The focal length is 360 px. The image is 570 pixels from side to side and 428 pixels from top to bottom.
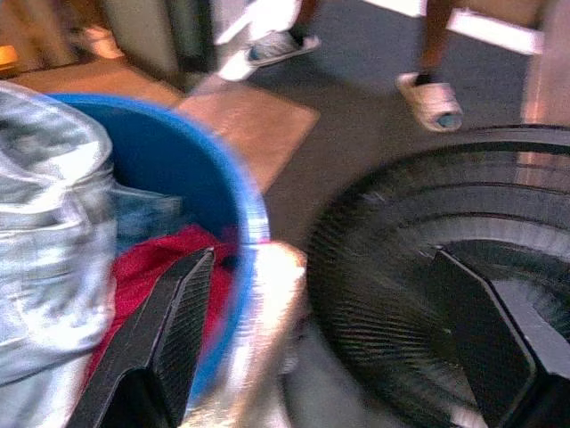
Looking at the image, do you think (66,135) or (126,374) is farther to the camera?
(66,135)

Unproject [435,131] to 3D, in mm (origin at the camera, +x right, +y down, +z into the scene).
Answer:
(458, -238, 1101)

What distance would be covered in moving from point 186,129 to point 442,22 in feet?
3.21

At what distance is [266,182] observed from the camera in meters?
0.94

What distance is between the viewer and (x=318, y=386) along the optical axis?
66.1 cm

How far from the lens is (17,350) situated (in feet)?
0.86

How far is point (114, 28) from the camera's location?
1.10 m

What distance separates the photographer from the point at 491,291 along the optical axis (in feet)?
0.27

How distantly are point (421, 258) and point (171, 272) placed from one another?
233mm

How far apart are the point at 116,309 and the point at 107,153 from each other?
148 millimetres

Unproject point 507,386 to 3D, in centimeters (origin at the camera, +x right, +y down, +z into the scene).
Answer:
(4.5, 3.5, 7.3)

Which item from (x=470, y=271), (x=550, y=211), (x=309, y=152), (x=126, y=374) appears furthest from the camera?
(x=309, y=152)

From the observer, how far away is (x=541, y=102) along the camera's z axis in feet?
3.71

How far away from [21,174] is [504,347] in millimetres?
309

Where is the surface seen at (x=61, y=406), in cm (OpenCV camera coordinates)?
(-18.6, 16.3, 30.2)

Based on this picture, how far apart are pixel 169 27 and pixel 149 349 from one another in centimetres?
107.0

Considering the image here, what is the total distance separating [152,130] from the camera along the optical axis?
32.7cm

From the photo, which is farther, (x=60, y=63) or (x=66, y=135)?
(x=60, y=63)

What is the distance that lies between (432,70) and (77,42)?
1168 millimetres

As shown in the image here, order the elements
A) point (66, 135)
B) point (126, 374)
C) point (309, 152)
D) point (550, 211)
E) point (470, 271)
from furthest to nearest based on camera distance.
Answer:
point (309, 152), point (66, 135), point (550, 211), point (470, 271), point (126, 374)

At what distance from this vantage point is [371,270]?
308 millimetres

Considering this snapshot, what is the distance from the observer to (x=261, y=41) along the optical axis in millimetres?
1211
